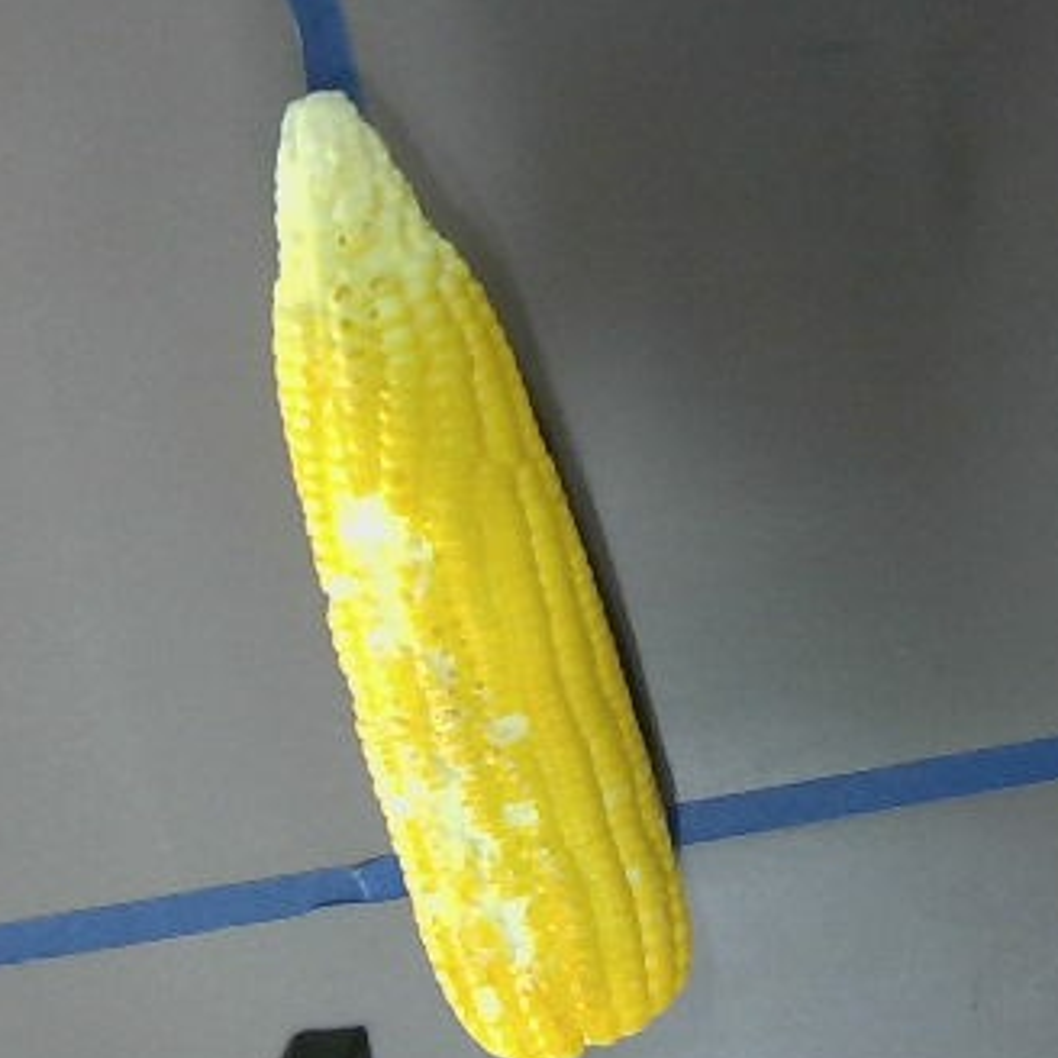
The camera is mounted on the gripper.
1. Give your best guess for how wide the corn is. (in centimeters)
4.7
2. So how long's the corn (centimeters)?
18.2
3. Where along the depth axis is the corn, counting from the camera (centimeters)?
26.8
